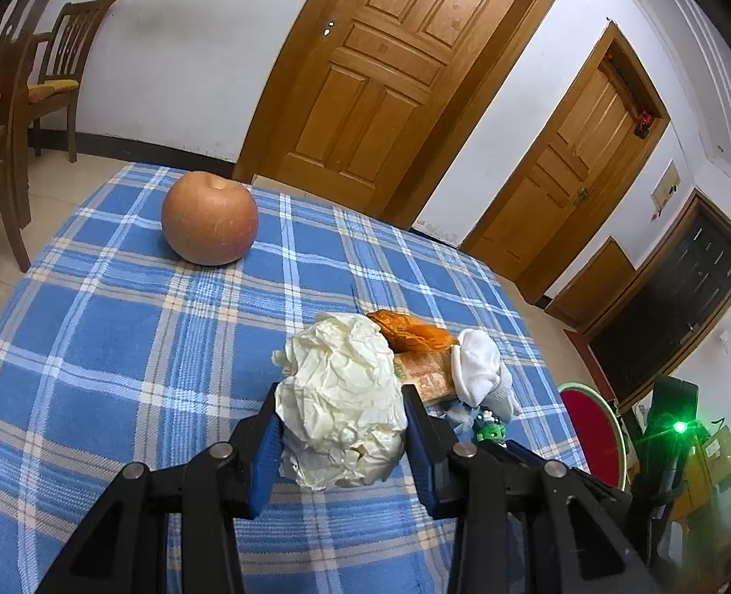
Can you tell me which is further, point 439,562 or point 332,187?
point 332,187

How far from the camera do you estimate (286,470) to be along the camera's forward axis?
95mm

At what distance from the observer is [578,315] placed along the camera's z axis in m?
2.474

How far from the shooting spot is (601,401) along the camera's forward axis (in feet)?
1.352

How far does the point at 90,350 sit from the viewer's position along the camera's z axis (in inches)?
4.84

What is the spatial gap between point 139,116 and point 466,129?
161.9 centimetres

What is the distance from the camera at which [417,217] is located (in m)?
1.682

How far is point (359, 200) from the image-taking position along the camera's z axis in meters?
1.799

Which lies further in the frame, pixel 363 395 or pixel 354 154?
pixel 354 154

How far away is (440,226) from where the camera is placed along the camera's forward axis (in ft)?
5.680

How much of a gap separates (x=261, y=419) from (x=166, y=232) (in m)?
0.167

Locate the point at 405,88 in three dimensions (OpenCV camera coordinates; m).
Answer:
(0.225, -1.107, 1.366)

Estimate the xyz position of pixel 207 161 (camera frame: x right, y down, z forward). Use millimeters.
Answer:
(-768, -680, 1285)

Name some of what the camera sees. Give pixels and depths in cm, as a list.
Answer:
- blue checked tablecloth [115,361]: 12.9 cm
- crumpled paper ball [341,402]: 9.0 cm

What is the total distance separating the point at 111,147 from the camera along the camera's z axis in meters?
1.068

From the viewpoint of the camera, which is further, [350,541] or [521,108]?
[521,108]

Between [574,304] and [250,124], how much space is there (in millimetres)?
2809

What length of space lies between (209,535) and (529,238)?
8.182 feet
